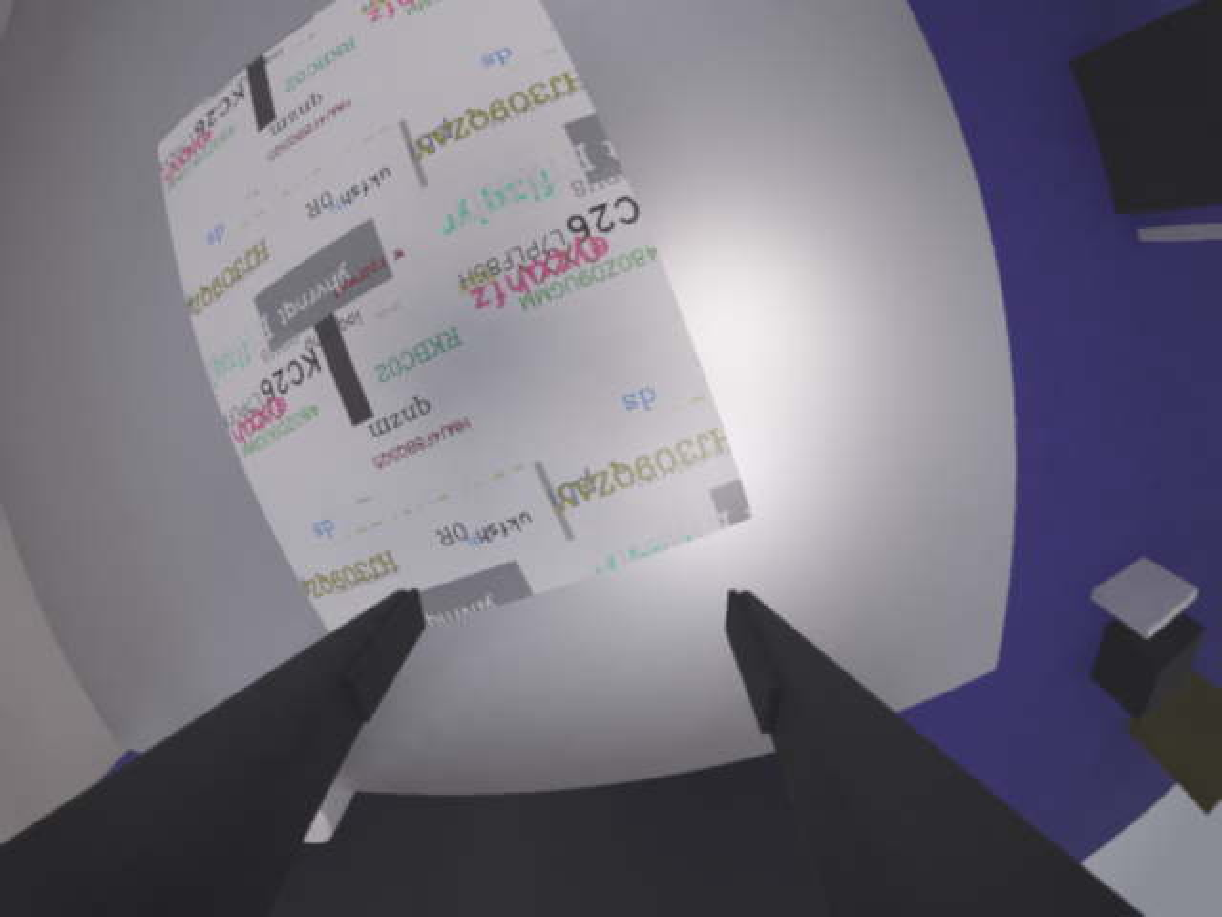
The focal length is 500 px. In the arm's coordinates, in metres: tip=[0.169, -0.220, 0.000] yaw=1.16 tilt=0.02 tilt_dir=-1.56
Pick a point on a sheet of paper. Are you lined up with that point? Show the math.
Sheet of paper: pixel (440, 312)
Spot straight below the gripper: (594, 488)
Gap right in the picture ≈ -0.058 m
Gap up in the picture ≈ 0.070 m
Picture right, in the arm's axes = (cos(yaw), sin(yaw)) = (cos(1.16), sin(1.16)) = (0.399, 0.917)
Picture up, in the arm's axes = (-sin(yaw), cos(yaw)) = (-0.917, 0.399)
Move = gap right × picture right + gap up × picture up = -0.058 × (0.399, 0.917) + 0.070 × (-0.917, 0.399) = (-0.087, -0.025) m
Target = tip + move = (0.169, -0.220) + (-0.087, -0.025) = (0.082, -0.245) m
Length of the move = √((-0.087)² + (-0.025)²) = 0.091 m
Lined up (within 0.02 m)? 0.091 ≥ 0.02, so no
